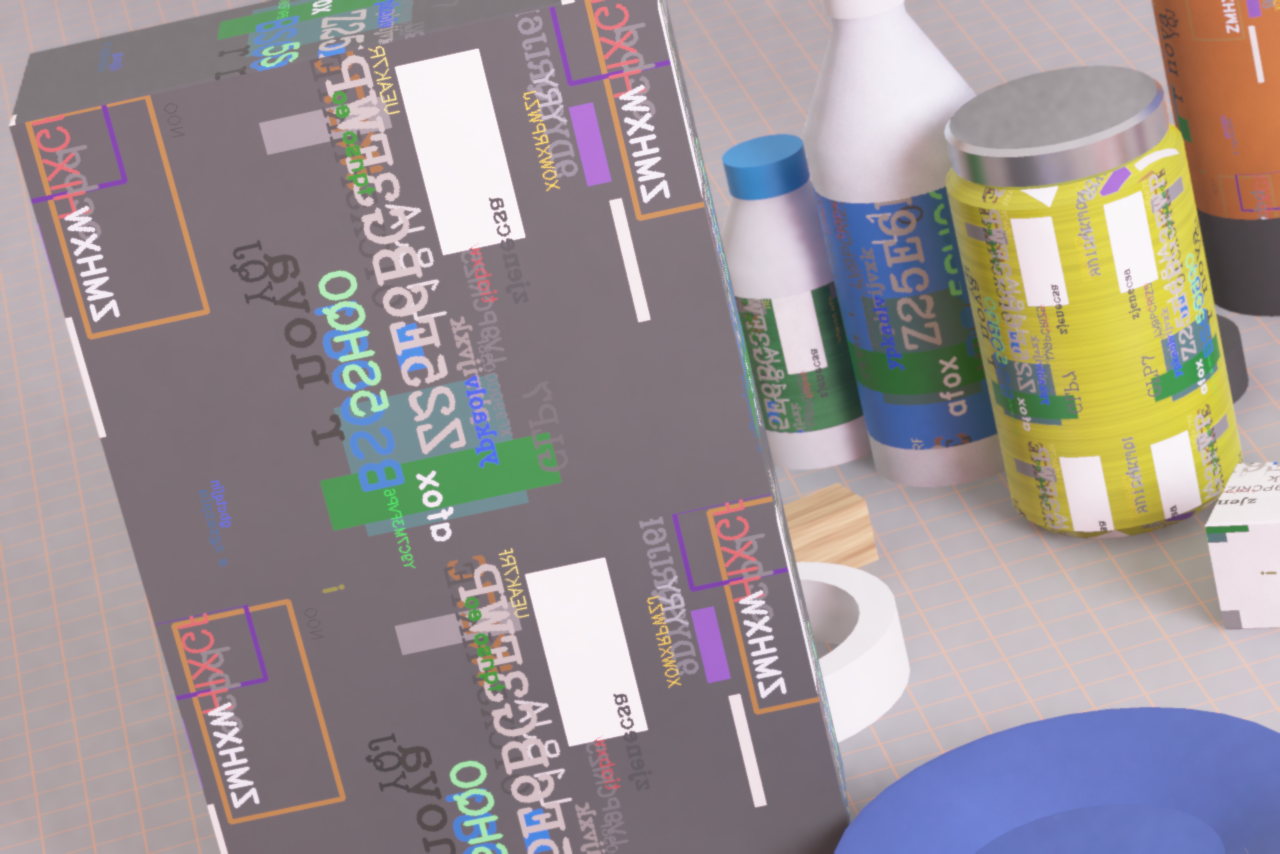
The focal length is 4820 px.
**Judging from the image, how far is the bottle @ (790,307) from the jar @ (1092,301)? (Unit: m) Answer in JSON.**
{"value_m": 0.16}

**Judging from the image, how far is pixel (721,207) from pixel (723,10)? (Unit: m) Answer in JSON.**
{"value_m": 0.25}

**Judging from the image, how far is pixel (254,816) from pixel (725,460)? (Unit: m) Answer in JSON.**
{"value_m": 0.19}

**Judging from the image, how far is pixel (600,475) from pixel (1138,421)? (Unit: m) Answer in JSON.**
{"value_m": 0.27}

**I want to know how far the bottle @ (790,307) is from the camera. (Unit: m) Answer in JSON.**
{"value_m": 1.74}

